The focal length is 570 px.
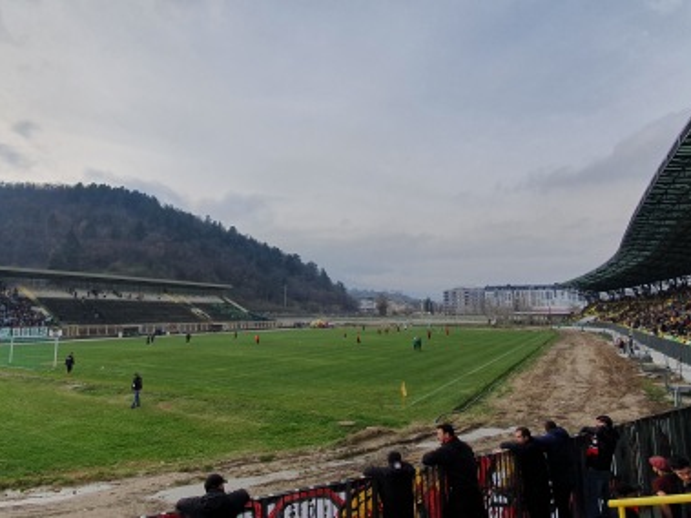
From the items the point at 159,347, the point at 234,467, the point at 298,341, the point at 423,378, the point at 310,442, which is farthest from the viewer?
the point at 298,341

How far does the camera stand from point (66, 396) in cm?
2556

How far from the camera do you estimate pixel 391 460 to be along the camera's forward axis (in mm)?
6747

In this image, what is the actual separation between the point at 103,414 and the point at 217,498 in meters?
18.7

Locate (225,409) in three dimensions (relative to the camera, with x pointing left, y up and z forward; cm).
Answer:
(485, -603, 2247)

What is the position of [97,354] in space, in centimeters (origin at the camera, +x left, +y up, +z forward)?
(2111, -814, 4696)

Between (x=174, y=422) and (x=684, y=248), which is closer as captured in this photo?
(x=174, y=422)

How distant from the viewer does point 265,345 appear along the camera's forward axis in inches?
2318

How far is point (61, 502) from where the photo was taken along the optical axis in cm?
1203

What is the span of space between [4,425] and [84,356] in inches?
1090

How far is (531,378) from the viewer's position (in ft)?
109

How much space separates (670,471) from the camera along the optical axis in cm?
691

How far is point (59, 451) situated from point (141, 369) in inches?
814

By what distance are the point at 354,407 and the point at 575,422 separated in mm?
8096

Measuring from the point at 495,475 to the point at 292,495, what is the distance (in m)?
3.47

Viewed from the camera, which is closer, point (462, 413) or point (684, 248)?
point (462, 413)

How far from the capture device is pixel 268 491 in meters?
12.4

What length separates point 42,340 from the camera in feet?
217

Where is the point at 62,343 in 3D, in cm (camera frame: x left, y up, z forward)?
(3147, -943, 6120)

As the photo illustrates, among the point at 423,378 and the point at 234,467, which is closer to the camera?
the point at 234,467

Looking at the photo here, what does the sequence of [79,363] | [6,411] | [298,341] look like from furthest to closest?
[298,341] > [79,363] > [6,411]

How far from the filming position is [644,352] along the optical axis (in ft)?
132

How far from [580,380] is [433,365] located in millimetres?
10002
